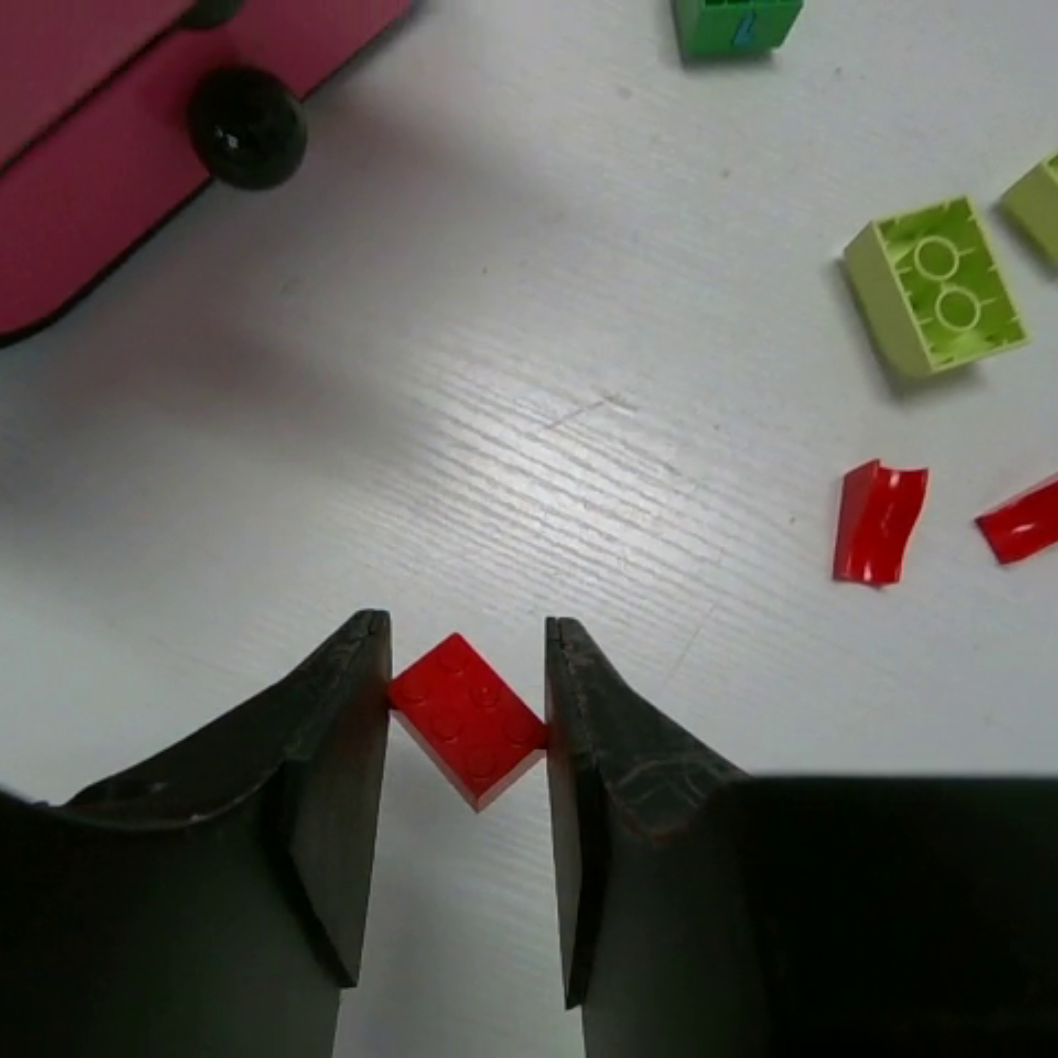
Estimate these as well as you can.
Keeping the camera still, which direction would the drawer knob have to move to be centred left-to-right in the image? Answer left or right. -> Right
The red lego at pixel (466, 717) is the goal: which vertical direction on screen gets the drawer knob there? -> Down
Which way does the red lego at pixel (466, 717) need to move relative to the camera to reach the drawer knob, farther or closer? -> Farther
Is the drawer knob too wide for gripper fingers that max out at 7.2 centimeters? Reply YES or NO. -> NO
